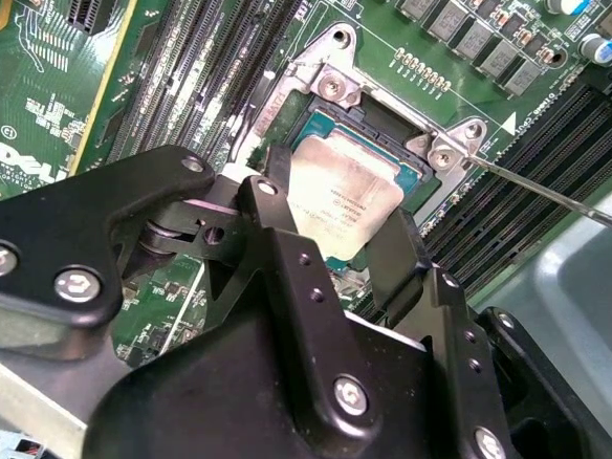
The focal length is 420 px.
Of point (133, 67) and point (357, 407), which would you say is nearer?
point (357, 407)

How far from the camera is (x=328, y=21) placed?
124 millimetres

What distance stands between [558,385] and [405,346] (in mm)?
40

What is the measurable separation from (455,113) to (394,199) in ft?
0.116

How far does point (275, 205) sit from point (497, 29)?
0.089 m

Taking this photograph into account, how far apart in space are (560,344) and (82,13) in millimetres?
191

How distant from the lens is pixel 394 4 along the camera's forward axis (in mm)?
121

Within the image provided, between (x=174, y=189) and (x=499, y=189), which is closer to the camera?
(x=174, y=189)

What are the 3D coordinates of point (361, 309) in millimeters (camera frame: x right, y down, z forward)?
(25, 37, 192)

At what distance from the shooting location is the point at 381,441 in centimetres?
6.6

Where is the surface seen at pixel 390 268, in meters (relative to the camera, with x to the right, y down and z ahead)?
(0.027, 0.013, 0.134)

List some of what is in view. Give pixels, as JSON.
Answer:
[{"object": "thin wire lever", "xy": [558, 195]}]

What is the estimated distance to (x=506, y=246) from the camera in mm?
170

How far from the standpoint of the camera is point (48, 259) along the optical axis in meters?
0.063

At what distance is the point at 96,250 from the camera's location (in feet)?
0.225

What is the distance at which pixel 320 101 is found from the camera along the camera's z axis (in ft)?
0.442

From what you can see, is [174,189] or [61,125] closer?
[174,189]

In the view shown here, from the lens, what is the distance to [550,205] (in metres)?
0.159
